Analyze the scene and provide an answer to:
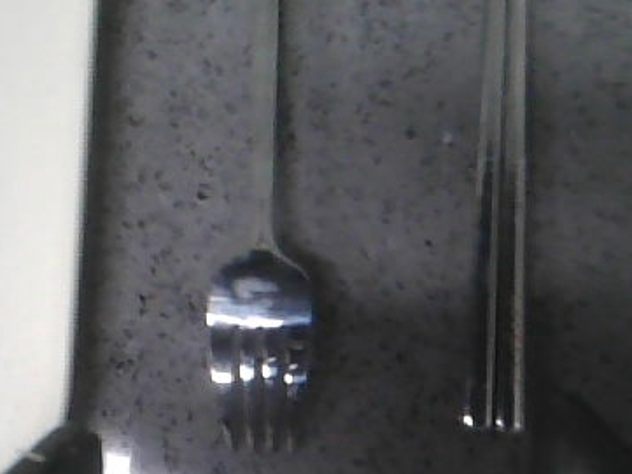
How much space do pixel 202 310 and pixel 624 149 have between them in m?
0.113

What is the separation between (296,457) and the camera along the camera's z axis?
21.0 centimetres

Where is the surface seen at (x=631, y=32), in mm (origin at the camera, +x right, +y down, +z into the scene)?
(80, -52, 221)

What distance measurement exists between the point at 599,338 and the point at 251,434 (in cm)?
8.8

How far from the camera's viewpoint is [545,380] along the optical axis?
21.1cm

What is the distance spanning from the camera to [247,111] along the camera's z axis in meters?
0.219

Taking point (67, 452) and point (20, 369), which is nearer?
point (67, 452)

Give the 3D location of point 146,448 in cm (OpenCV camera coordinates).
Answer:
(-4.1, 5.2, 21.0)

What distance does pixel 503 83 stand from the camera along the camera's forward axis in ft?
0.719

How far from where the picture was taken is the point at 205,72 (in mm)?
220

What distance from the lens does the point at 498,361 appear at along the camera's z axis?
0.211 metres

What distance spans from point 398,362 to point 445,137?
5.8 cm

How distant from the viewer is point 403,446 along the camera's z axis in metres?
0.210

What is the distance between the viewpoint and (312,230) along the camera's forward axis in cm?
21.5

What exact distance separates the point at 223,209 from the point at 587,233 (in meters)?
0.091

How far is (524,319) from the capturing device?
0.695ft

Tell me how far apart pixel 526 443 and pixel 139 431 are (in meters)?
0.094

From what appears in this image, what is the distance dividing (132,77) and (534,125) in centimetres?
10.3

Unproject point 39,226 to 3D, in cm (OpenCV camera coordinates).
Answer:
(-6.9, -0.3, 21.3)

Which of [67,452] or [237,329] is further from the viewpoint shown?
[237,329]
